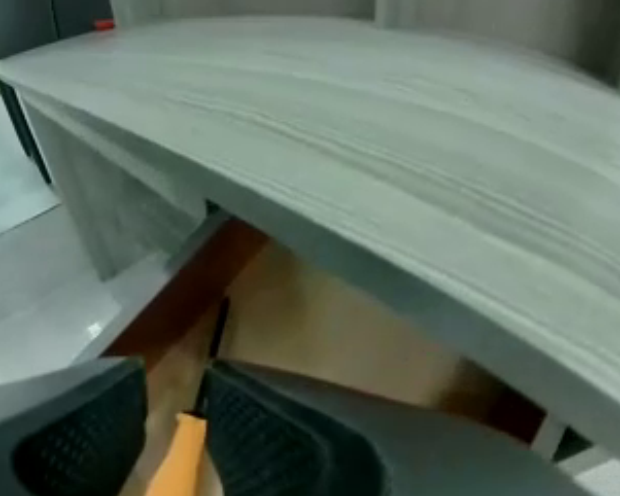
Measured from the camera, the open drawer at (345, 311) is 19.7 centimetres away.
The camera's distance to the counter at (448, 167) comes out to 8.5 centimetres.
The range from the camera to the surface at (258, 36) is 25.7 centimetres.
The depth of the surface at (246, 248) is 20.5 centimetres.
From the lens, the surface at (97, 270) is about 77.6 centimetres away.
